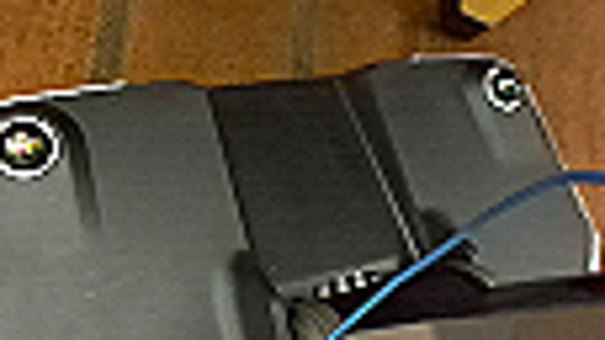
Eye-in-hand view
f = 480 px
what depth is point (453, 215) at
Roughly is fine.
Approximately 53 centimeters.

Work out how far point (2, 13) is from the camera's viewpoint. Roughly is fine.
58 centimeters, roughly.

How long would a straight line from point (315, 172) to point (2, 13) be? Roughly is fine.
roughly 44 centimeters

